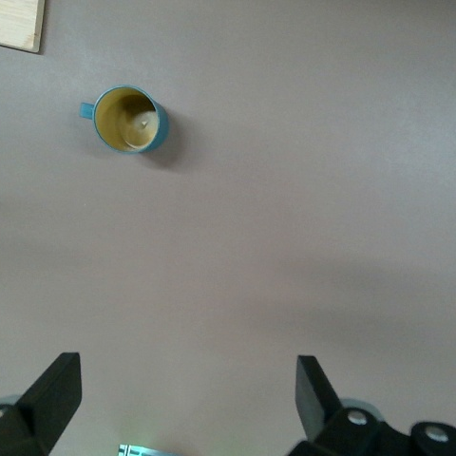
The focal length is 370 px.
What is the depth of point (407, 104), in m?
0.519
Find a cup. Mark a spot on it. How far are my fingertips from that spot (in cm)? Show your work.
Where the fingertips would meet: at (191, 363), depth ≈ 16.4 cm
Cup: at (130, 121), depth ≈ 53.8 cm
Forward = object depth − fingertip depth = 53.8 − 16.4 = 37.4 cm
Right of the fingertips ≈ -11.4 cm
Down from the fingertips ≈ -21.9 cm
Distance = √(forward² + right² + down²) = √(37.4² + (-11.4)² + (-21.9)²) = 44.8 cm
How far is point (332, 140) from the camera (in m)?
0.534
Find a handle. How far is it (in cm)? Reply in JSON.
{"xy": [85, 108], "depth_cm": 47.3}
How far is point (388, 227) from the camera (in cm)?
55.9
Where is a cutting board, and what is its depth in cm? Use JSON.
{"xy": [8, 23], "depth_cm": 50.2}
